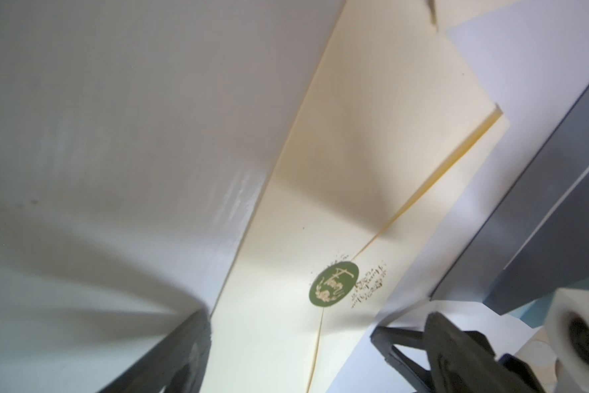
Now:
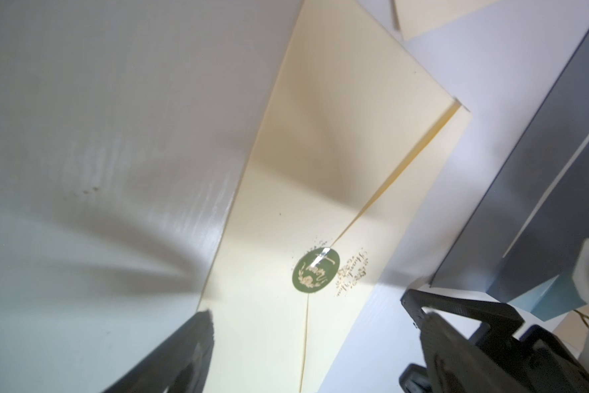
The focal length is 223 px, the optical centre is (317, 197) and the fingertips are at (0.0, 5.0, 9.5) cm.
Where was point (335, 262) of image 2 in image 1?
[354, 276]
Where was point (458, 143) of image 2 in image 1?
[490, 156]
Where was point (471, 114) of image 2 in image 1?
[509, 123]
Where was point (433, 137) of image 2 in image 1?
[468, 149]
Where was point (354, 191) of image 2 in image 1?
[378, 208]
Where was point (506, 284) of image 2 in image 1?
[501, 297]
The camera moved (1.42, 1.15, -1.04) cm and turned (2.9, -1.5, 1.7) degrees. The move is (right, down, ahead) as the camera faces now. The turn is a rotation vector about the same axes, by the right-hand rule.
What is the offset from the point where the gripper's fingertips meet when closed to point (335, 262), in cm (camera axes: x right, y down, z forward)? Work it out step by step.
Same point in image 1: (354, 276)
Lens distortion: small
Corrected for the turn = (354, 276) rotated by (-2.9, 1.5, -1.7) degrees = (363, 288)
Shift in x = 363 − 335 = 28 px
Pixels from centre = 363 − 317 = 46 px
Depth = (focal length × move right − pixels from centre × move ahead) / shift = (223 × 1.42 − 46 × (-1.04)) / 28 = (316.66 − (-47.84)) / 28 = 364.5 / 28 = 13.0 cm
Right of the camera ≈ 1.0 cm
Down from the camera ≈ 3.6 cm
From the fingertips = (right, down, depth) − fingertips = (1.0, 3.6, 13.0) − (0.0, 5.0, 9.5) = (1.0, -1.4, 3.5) cm
Between the fingers? no
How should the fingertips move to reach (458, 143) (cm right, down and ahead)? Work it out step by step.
Same point in image 1: (490, 156)
Lens distortion: small
Corrected for the turn = (490, 156) rotated by (-2.9, 1.5, -1.7) degrees = (497, 162)
Shift in x = 497 − 458 = 39 px
Pixels from centre = 497 − 317 = 180 px
Depth = (focal length × move right − pixels from centre × move ahead) / shift = (223 × 1.42 − 180 × (-1.04)) / 39 = (316.66 − (-187.2)) / 39 = 503.86 / 39 = 12.9 cm
Right of the camera ≈ 8.2 cm
Down from the camera ≈ -2.9 cm
From the fingertips = (right, down, depth) − fingertips = (8.2, -2.9, 12.9) − (0.0, 5.0, 9.5) = (8.2, -7.9, 3.4) cm
Between the fingers? no
